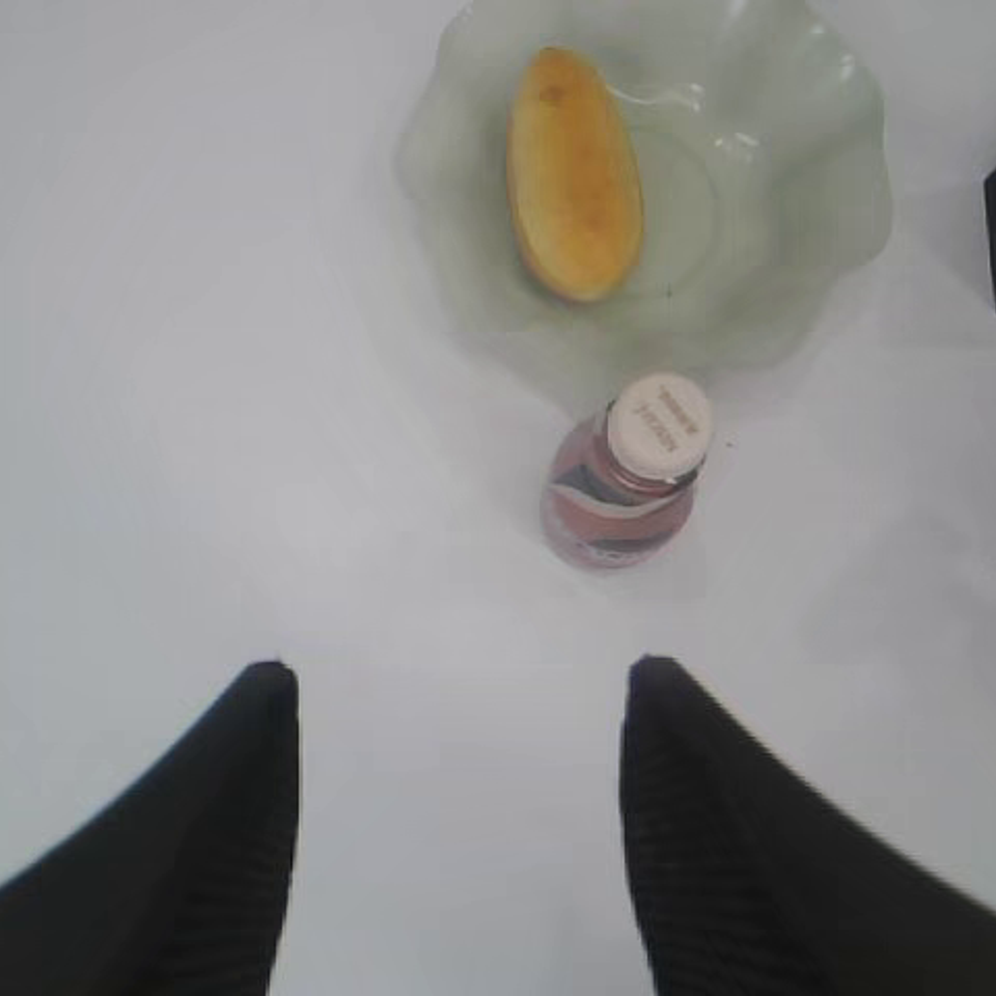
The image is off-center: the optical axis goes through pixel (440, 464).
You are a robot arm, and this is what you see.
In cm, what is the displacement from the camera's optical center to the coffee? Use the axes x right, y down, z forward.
(6.0, 0.4, 33.0)
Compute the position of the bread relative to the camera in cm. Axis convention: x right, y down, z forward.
(5.6, -12.4, 44.5)
